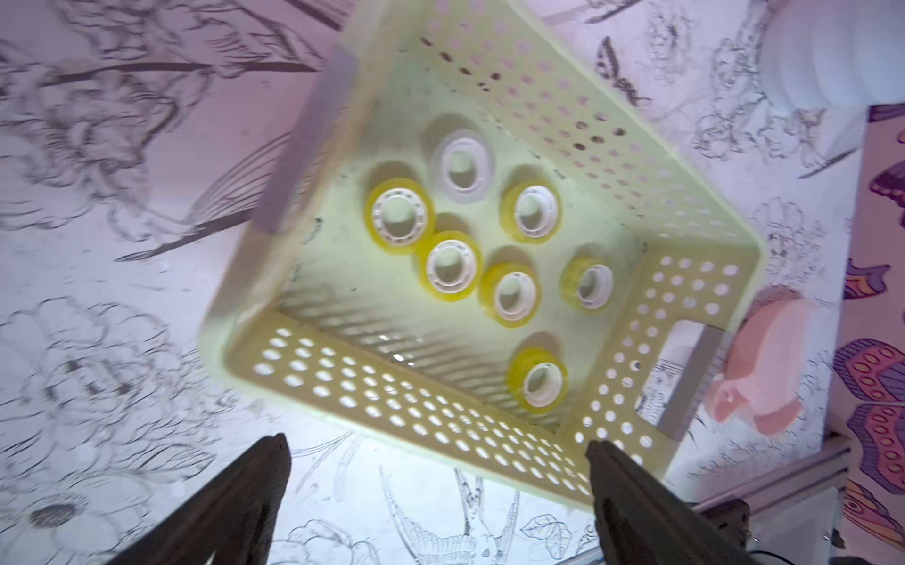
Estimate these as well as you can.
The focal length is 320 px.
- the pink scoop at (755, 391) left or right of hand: Right.
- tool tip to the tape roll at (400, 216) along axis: 0.16 metres.
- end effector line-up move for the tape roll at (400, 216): Left by 0.03 metres, up by 0.02 metres.
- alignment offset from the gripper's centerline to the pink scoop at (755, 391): Right by 0.35 metres, down by 0.17 metres.
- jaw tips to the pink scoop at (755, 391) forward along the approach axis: 0.20 metres.
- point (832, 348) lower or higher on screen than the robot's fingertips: Higher.
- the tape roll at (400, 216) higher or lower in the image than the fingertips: Higher.
